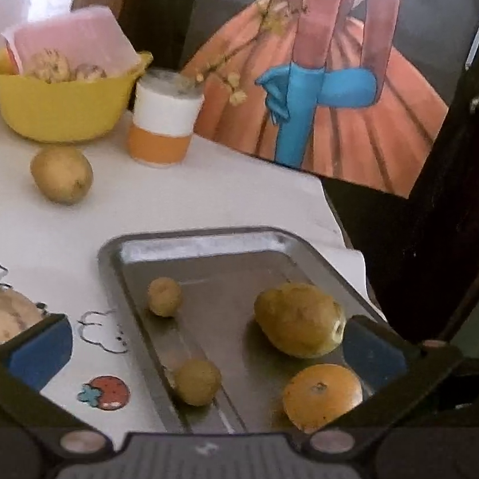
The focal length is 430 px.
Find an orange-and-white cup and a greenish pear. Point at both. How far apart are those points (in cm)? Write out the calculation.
Orange-and-white cup: pixel (164, 128), depth ≈ 49.0 cm
Greenish pear: pixel (299, 321), depth ≈ 26.7 cm
Difference across the image ≈ 20.3 cm
Depth difference = 49.0 - 26.7 = 22.3 cm
Total distance = √(difference across the image² + depth difference²) = √(20.3² + 22.3²) = 30.2 cm
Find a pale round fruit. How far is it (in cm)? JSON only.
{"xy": [4, 317], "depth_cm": 21.0}
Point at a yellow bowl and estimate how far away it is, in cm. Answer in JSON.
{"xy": [64, 105], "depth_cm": 43.9}
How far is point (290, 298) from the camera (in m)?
0.28
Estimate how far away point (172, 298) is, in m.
0.29
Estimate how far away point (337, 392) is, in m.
0.22
